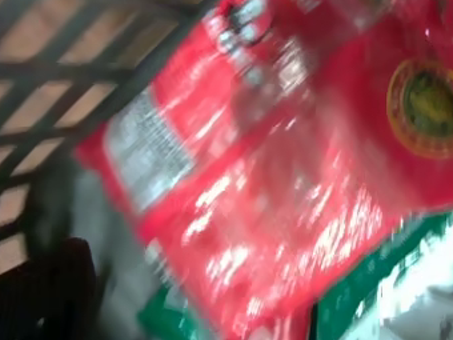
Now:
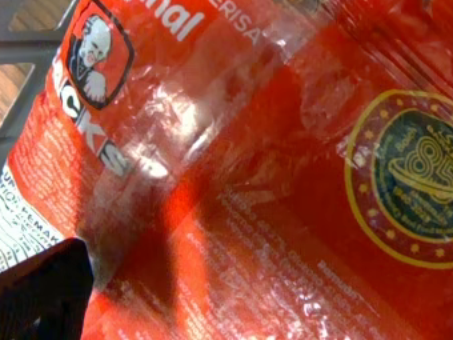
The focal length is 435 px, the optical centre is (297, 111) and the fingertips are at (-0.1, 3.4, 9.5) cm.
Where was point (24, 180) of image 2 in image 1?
[163, 96]
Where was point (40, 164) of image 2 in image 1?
[183, 84]
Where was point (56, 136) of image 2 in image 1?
[205, 65]
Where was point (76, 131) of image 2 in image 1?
[226, 60]
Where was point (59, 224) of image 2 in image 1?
[187, 125]
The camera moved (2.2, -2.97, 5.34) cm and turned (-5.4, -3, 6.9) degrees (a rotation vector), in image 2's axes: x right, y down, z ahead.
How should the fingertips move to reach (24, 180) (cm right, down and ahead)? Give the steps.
Same point in image 1: (163, 96)
Lens distortion: small
With the camera's turn undone = (163, 96) rotated by (5.4, 3, -6.9) degrees = (184, 70)
Shift in x = 184 - 24 = 160 px
Pixels from centre = 184 - 297 = -113 px
Depth = (focal length · move right - pixels from centre · move ahead) / shift = (435 · 2.2 - (-113) · 5.34) / 160 = (957 - (-603.42)) / 160 = 1560.42 / 160 = 9.8 cm
Right of the camera = (x - centre x) · depth / focal length = (24 - 297) · 9.8 / 435 = -6.2 cm
Down from the camera = (y - centre y) · depth / focal length = (180 - 111) · 9.8 / 435 = 1.6 cm
From the fingertips = (right, down, depth) - fingertips = (-6.2, 1.6, 9.8) - (-0.1, 3.4, 9.5) = (-6.1, -1.8, 0.3) cm
Would closing now pinch that exact spot? no
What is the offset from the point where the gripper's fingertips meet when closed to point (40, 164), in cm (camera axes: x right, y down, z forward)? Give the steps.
Same point in image 1: (183, 84)
Lens distortion: small
With the camera's turn undone = (183, 84) rotated by (5.4, 3, -6.9) degrees = (201, 56)
Shift in x = 201 - 40 = 161 px
Pixels from centre = 201 - 297 = -96 px
Depth = (focal length · move right - pixels from centre · move ahead) / shift = (435 · 2.2 - (-96) · 5.34) / 161 = (957 - (-512.64)) / 161 = 1469.64 / 161 = 9.1 cm
Right of the camera = (x - centre x) · depth / focal length = (40 - 297) · 9.1 / 435 = -5.4 cm
Down from the camera = (y - centre y) · depth / focal length = (164 - 111) · 9.1 / 435 = 1.1 cm
From the fingertips = (right, down, depth) - fingertips = (-5.4, 1.1, 9.1) - (-0.1, 3.4, 9.5) = (-5.3, -2.3, -0.4) cm
Would closing now pinch that exact spot? no
